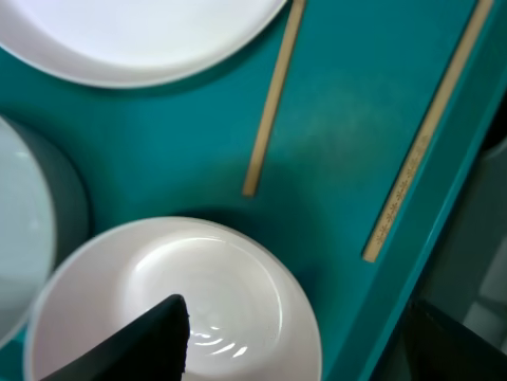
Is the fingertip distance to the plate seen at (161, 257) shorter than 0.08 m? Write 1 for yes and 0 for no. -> 0
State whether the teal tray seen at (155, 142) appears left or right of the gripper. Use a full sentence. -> The teal tray seen at (155, 142) is positioned to the gripper's left.
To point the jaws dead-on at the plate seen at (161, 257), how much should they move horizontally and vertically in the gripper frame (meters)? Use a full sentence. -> The in-plane displacement from the gripper axis to the plate seen at (161, 257) amounts to 0.072 m left and 0.039 m down.
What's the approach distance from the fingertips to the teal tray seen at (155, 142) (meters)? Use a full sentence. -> The remaining forward travel before the fingers are even with the teal tray seen at (155, 142) is 0.109 m.
